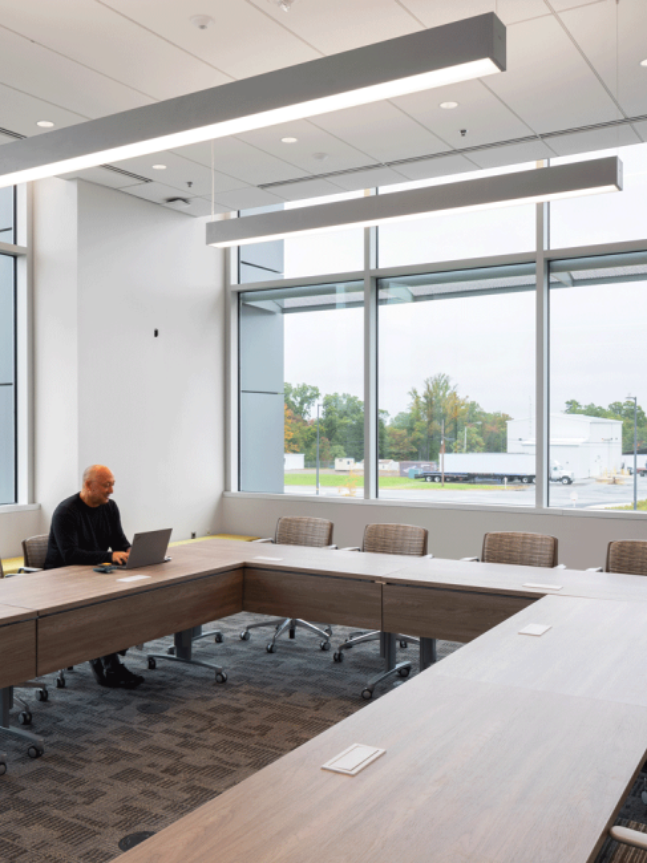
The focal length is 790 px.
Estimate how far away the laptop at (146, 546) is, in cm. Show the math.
Edges: (126, 566), (171, 528)
True span ≈ 35.6 cm
Span in pixels = √((171 − 126)² + (566 − 528)²) = 59 px
Depth = focal length × true span ÷ span in pixels = 790 × 35.6 ÷ 59 = 476.7 cm
